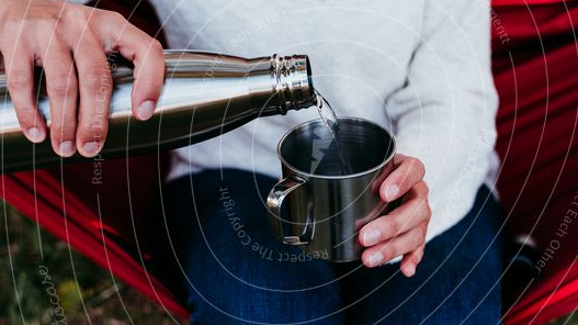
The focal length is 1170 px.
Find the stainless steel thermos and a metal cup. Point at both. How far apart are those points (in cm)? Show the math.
Stainless steel thermos: pixel (180, 116), depth ≈ 76.1 cm
Metal cup: pixel (329, 187), depth ≈ 73.4 cm
Offset across the image ≈ 10.7 cm
Depth offset = 76.1 - 73.4 = 2.7 cm
Total distance = sqrt(offset across the image^2 + depth offset^2) = sqrt(10.7^2 + 2.7^2) = 11.0 cm
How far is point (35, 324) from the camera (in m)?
1.10
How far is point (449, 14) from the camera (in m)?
0.87
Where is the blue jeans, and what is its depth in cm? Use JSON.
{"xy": [337, 317], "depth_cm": 85.9}
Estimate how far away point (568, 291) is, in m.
0.85
